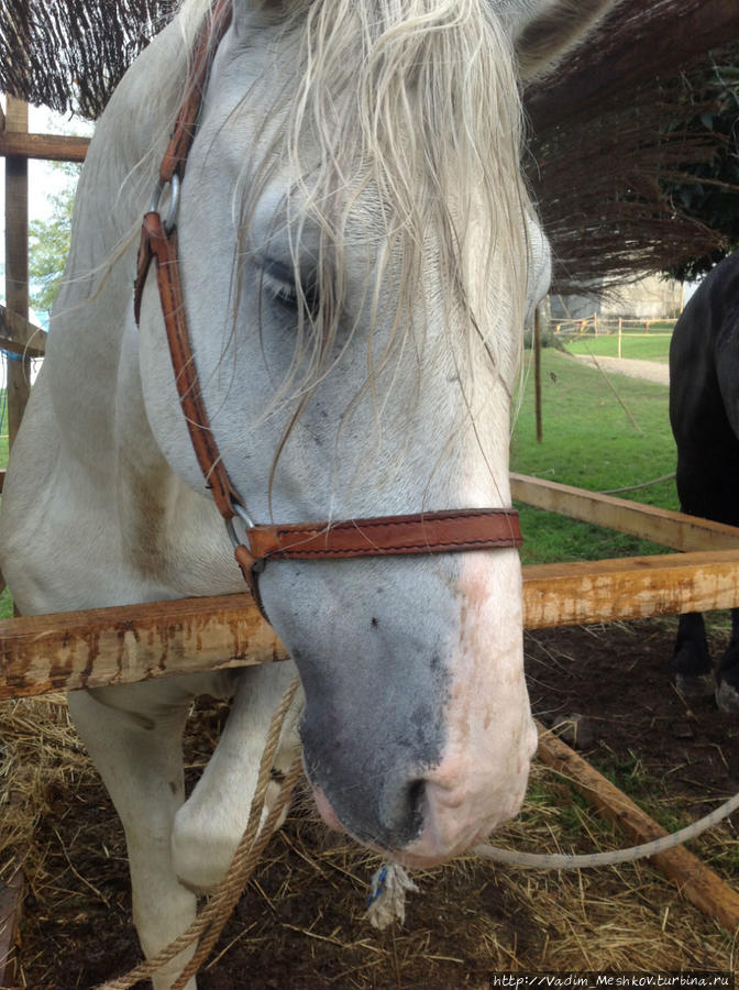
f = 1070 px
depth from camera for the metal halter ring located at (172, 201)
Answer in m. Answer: 0.850 meters
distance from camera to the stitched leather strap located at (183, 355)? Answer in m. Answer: 0.833 meters
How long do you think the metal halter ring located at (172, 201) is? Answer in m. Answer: 0.049 meters
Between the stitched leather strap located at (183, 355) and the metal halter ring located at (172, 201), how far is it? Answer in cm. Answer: 12.7 centimeters
